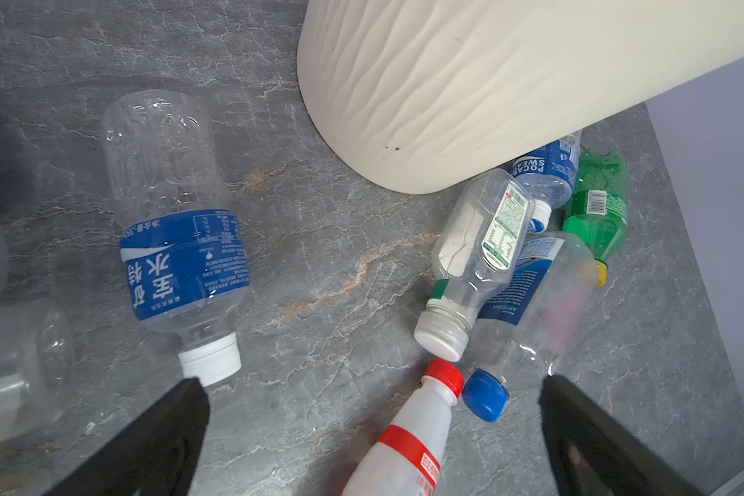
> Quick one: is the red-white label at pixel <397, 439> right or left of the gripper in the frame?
right
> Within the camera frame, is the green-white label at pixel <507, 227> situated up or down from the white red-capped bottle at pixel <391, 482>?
up
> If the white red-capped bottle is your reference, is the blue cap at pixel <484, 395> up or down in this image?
up
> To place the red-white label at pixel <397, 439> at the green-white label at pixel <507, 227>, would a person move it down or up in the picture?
up
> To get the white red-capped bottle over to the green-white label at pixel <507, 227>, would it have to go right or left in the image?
right
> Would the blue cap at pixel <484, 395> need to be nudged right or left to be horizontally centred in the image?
left
